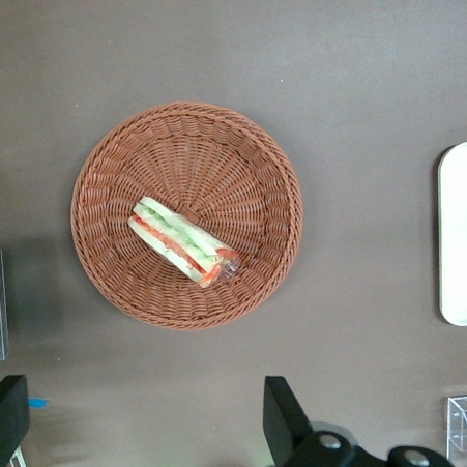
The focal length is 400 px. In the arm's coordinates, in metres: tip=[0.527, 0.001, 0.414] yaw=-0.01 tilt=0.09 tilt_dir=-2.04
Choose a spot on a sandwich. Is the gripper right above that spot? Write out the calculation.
Sandwich: at (183, 240)
Going straight down, the gripper lands at: (177, 230)
Error right in the image: about 0.007 m
Error up in the image: about -0.010 m
Image right, in the arm's axes = (cos(yaw), sin(yaw)) = (cos(-0.01), sin(-0.01)) = (1.000, -0.010)
Image up, in the arm's axes = (-sin(yaw), cos(yaw)) = (0.010, 1.000)
Move = error right * image right + error up * image up = 0.007 * (1.000, -0.010) + (-0.010) * (0.010, 1.000) = (0.007, -0.010) m
Target = tip + move = (0.527, 0.001) + (0.007, -0.010) = (0.534, -0.009) m
Distance to move = sqrt(0.007^2 + (-0.010)^2) = 0.012 m
Lined up (within 0.02 m)? 0.012 < 0.02, so yes
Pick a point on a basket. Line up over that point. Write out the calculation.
Basket: at (185, 134)
Going straight down, the gripper lands at: (177, 230)
Error right in the image: about 0.010 m
Error up in the image: about 0.114 m
Image right, in the arm's axes = (cos(yaw), sin(yaw)) = (cos(-0.01), sin(-0.01)) = (1.000, -0.010)
Image up, in the arm's axes = (-sin(yaw), cos(yaw)) = (0.010, 1.000)
Move = error right * image right + error up * image up = 0.010 * (1.000, -0.010) + 0.114 * (0.010, 1.000) = (0.011, 0.114) m
Target = tip + move = (0.527, 0.001) + (0.011, 0.114) = (0.538, 0.115) m
Distance to move = sqrt(0.011^2 + 0.114^2) = 0.115 m
Lined up before moving (within 0.02 m)? 0.115 >= 0.02, so no
